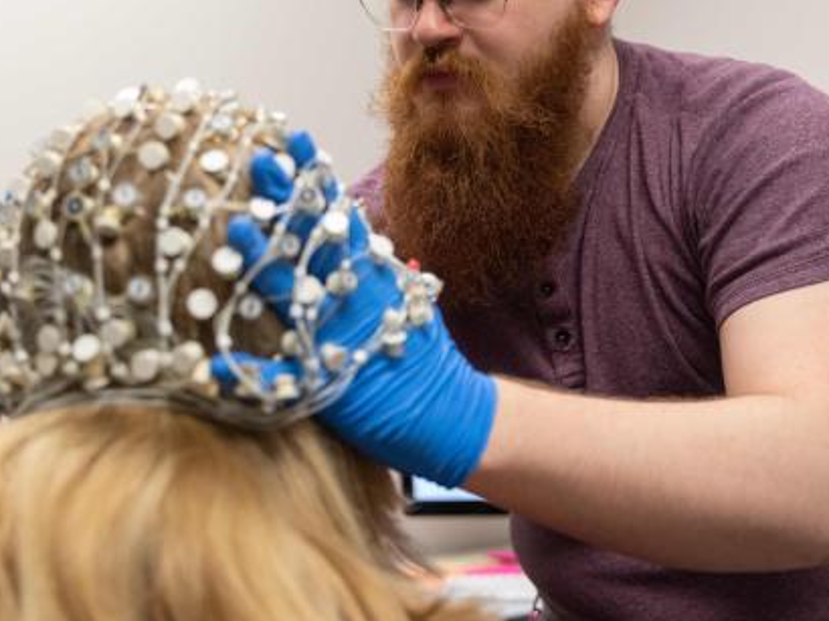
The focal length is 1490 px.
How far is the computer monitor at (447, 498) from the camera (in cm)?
261.9
